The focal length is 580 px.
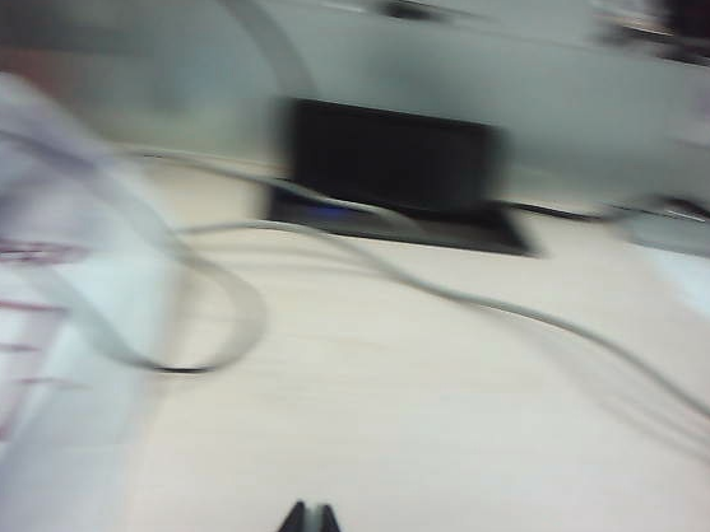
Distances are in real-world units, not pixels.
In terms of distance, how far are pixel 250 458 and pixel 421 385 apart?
116 millimetres

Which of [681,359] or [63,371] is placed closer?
[63,371]

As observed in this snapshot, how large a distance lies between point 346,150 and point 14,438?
414mm

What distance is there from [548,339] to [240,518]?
25.6 centimetres

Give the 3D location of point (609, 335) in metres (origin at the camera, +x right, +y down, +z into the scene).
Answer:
(0.191, 0.052, 0.429)

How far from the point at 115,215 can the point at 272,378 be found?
0.17 meters

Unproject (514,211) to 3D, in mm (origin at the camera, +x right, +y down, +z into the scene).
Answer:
(171, -58, 618)

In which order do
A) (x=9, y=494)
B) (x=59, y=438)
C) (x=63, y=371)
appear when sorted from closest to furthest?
(x=9, y=494)
(x=59, y=438)
(x=63, y=371)

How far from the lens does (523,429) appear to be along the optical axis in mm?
329

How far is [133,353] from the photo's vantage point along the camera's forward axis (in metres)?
0.32

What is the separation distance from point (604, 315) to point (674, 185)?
0.29 metres

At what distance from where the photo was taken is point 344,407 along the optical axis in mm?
325

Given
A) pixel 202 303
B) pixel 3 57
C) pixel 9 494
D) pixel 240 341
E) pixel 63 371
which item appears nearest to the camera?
pixel 9 494

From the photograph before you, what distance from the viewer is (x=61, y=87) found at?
599 mm

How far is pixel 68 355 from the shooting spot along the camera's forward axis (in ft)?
0.99

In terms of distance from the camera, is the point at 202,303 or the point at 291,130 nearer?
the point at 202,303

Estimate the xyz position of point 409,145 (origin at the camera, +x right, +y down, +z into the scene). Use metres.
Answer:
(0.057, -0.124, 0.599)

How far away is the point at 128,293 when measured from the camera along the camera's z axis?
0.35 metres

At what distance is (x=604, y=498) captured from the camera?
292 mm

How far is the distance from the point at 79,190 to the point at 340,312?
7.97 inches

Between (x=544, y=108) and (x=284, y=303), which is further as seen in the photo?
(x=544, y=108)

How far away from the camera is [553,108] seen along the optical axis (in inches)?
24.41

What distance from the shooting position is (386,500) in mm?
274
